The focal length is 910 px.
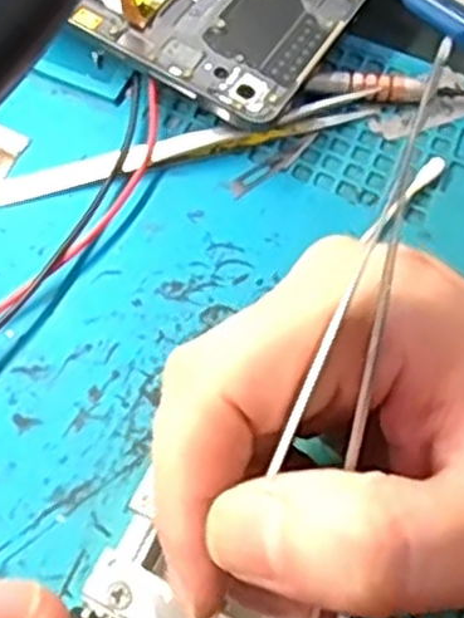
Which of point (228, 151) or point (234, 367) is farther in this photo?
point (228, 151)

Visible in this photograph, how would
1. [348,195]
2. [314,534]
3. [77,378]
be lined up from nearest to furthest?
[314,534] → [77,378] → [348,195]

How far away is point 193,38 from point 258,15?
2.7cm

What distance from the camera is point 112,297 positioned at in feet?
0.926

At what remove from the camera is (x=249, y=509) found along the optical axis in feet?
0.557

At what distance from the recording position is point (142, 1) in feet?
1.035

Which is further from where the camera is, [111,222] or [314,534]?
[111,222]

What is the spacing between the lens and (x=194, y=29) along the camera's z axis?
0.311m

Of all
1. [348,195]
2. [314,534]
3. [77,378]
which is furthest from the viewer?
[348,195]

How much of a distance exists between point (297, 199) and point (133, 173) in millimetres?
55

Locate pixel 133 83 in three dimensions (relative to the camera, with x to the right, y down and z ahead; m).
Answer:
(-0.034, -0.078, 0.309)

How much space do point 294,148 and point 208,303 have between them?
0.067 metres

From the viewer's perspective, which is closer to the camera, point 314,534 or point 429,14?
point 314,534

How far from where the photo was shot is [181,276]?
28.8cm

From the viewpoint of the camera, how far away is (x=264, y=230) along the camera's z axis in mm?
299

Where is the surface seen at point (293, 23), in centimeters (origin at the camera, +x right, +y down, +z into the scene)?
(2.2, -10.2, 31.9)

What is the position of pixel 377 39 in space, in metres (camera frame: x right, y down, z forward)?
(0.055, -0.102, 0.343)

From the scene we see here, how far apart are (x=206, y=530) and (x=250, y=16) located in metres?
0.206

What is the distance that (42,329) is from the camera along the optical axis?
0.275m

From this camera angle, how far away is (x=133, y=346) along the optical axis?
0.905 ft

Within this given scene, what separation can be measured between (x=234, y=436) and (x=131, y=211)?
13.6cm

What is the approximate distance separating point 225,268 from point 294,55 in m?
0.081

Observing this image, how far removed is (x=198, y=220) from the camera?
0.976ft
